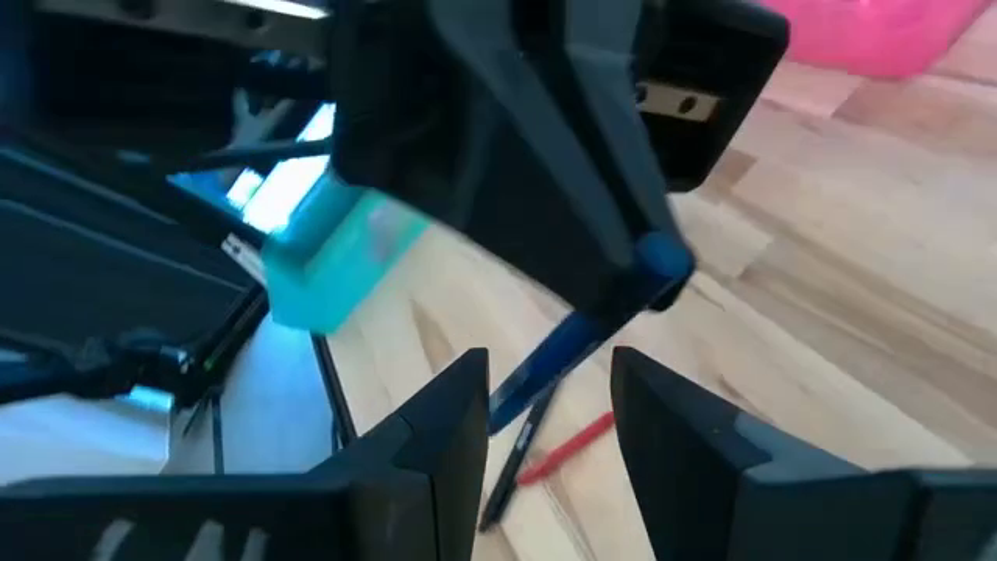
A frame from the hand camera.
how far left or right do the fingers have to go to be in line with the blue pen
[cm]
Right 1.3 cm.
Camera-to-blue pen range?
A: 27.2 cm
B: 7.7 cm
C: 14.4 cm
B
